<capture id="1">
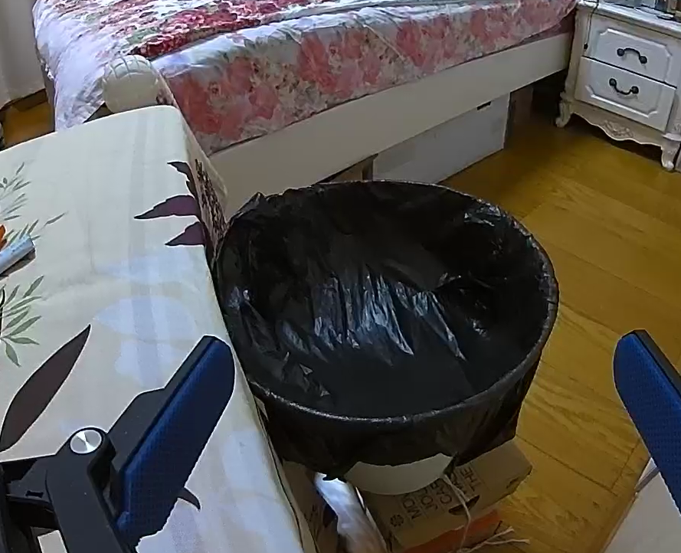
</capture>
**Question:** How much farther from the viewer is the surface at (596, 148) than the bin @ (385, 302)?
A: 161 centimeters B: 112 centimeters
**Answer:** B

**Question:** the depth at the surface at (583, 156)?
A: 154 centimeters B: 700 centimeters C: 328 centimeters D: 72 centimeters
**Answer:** A

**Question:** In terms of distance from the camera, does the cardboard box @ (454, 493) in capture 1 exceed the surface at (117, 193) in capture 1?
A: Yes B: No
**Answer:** A

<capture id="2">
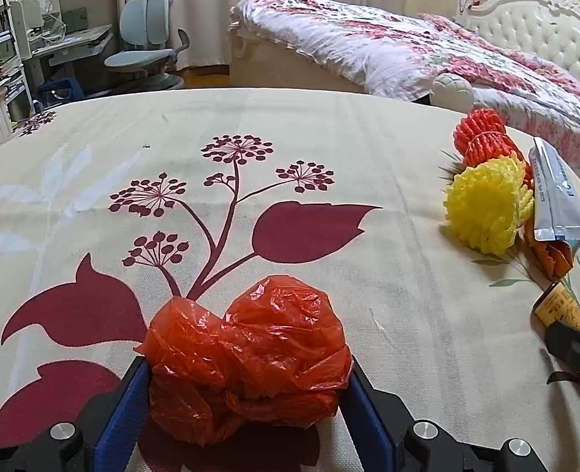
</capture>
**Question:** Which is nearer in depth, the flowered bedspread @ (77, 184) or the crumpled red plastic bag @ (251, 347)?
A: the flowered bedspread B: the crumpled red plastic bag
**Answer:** B

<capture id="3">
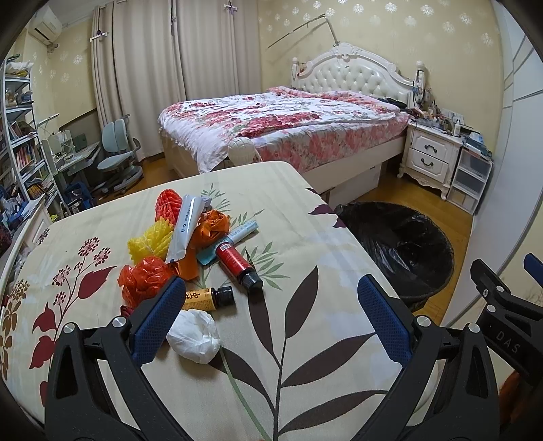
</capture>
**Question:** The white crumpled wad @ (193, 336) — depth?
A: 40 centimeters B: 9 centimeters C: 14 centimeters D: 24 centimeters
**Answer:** C

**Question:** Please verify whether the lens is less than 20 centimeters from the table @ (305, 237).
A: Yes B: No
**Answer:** B

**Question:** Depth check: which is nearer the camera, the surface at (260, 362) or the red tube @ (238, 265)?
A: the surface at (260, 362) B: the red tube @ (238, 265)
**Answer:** A

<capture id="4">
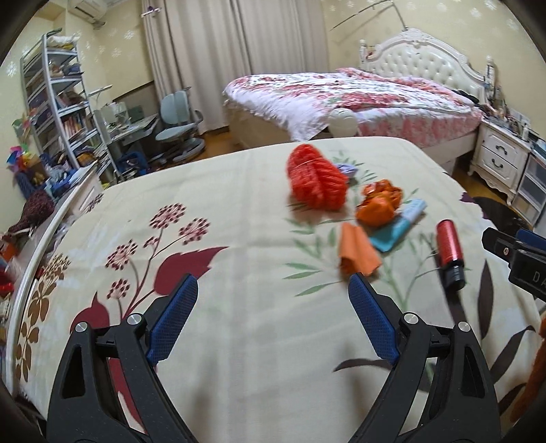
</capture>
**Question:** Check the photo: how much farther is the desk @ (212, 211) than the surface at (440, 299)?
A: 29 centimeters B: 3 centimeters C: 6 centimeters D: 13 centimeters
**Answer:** D

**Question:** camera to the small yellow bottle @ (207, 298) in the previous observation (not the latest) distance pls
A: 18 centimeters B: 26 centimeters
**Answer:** A

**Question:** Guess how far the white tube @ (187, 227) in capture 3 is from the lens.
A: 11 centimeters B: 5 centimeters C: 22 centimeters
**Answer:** C

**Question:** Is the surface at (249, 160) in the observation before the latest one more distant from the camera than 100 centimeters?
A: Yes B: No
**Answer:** B

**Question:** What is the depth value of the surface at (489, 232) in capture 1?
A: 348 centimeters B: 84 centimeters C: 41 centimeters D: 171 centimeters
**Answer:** C

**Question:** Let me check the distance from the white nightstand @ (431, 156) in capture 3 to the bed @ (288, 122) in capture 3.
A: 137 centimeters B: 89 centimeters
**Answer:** A

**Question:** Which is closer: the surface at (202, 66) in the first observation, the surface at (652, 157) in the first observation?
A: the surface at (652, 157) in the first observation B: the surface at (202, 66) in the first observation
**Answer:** B

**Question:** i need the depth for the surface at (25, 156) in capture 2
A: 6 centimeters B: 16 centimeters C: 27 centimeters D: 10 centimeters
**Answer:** C

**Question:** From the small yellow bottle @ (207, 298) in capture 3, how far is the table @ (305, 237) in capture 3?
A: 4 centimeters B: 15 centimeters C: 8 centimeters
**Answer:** B

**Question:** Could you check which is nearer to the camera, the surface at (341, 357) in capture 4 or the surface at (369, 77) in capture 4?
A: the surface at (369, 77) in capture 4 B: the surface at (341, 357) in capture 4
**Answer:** B

